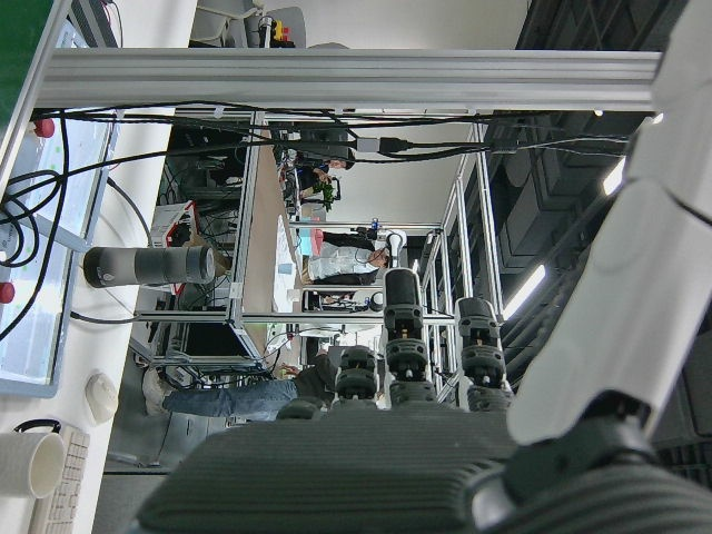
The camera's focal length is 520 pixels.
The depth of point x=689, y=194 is 164 mm.
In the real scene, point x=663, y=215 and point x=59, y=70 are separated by 592 mm, point to point.
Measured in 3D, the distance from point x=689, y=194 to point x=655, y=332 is 46 mm.
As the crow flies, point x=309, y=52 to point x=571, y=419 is 525 mm.
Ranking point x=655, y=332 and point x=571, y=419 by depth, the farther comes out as point x=655, y=332.
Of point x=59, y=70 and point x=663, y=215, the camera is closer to point x=663, y=215.
